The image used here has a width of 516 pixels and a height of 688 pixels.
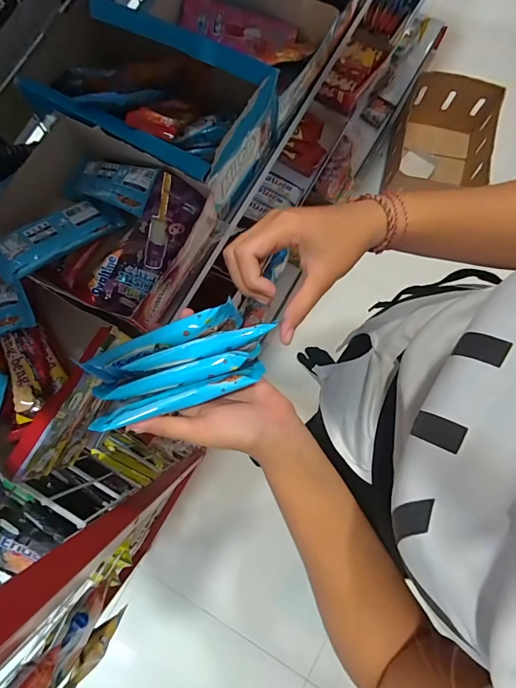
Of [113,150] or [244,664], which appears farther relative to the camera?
[244,664]

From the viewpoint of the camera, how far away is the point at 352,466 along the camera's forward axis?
37.5cm

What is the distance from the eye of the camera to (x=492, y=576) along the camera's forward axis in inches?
7.25

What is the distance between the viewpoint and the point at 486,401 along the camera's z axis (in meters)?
0.22

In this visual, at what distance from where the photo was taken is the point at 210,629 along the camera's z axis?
3.906 feet

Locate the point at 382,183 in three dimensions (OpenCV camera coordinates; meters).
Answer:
(0.439, -0.576, 1.418)

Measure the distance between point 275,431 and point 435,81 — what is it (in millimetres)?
1475

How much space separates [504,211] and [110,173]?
0.36 m

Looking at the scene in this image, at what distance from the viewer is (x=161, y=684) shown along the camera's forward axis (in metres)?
1.16

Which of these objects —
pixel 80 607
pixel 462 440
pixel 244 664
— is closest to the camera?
pixel 462 440

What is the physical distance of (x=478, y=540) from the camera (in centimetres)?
19.5

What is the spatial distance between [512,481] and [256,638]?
4.284ft

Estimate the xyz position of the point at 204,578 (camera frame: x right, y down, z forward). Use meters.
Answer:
(-0.176, 0.749, 1.238)

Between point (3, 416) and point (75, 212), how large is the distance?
215 mm

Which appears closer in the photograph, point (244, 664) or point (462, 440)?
point (462, 440)

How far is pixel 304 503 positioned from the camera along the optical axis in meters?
0.30

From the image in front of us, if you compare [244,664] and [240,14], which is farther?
[244,664]

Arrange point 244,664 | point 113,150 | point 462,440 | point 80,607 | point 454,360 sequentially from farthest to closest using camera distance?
point 244,664 → point 113,150 → point 80,607 → point 454,360 → point 462,440

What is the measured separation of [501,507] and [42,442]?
1.062 feet

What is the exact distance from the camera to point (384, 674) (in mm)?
291

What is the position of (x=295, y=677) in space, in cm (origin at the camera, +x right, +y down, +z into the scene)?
(10.8, 98.4, 116.5)

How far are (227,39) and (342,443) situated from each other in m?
0.50

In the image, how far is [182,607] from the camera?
1201mm
